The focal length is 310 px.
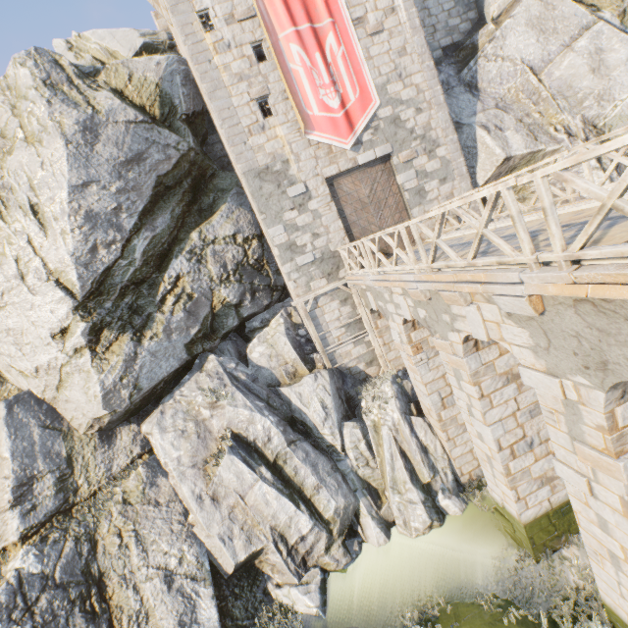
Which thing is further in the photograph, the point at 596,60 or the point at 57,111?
the point at 596,60

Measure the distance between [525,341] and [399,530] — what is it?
8928mm

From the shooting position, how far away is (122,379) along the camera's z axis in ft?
37.4

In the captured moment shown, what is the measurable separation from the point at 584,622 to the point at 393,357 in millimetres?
8556

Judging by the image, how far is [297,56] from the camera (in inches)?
463

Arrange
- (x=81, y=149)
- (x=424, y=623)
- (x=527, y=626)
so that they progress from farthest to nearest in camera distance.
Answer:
1. (x=81, y=149)
2. (x=424, y=623)
3. (x=527, y=626)

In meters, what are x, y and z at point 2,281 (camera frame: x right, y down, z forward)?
(-11.64, -1.23, 11.73)

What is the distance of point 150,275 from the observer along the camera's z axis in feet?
40.6

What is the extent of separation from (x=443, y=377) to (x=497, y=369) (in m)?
3.26

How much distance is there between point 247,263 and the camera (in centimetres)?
1391

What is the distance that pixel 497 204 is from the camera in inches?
571

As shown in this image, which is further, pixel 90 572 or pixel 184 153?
pixel 184 153

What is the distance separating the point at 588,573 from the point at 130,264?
1627 cm

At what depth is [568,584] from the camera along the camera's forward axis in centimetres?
759

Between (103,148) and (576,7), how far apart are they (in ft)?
65.4

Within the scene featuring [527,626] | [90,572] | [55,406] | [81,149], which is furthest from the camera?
[55,406]

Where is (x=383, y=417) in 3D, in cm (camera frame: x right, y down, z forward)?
(264, 395, 1197)

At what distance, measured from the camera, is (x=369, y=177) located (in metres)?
13.2

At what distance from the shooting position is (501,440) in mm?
7625

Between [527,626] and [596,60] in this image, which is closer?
[527,626]

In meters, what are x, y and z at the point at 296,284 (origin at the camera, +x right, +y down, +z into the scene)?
(-0.71, -1.23, 12.95)

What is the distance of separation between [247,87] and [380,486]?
51.5ft

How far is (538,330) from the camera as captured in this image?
4.72m
